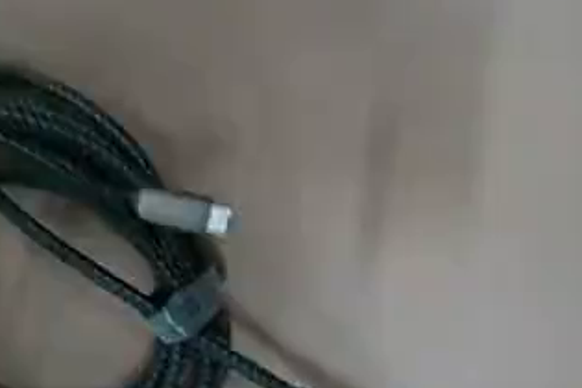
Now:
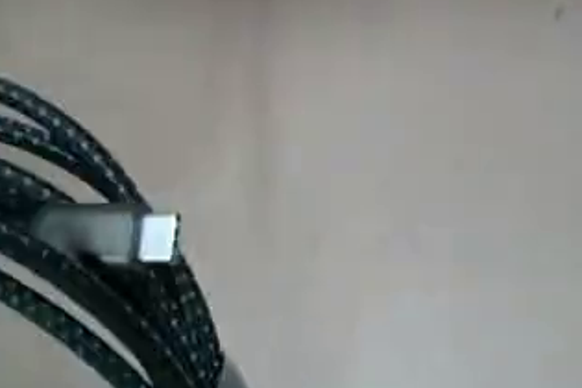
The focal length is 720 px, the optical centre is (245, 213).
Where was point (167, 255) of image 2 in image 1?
moved
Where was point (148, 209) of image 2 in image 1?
moved
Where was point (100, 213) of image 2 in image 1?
moved
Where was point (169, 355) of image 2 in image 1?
moved
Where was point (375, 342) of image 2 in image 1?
out of view
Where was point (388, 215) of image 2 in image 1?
out of view
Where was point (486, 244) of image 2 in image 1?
out of view
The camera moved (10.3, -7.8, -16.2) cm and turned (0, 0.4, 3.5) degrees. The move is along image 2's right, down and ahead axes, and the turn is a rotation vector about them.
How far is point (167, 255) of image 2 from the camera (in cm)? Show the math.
Match in image 1: it moved, so can't triangulate
Depth by eye ≈ 14.0 cm
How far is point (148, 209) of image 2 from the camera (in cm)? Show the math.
Match in image 1: it moved, so can't triangulate
Depth by eye ≈ 14.4 cm
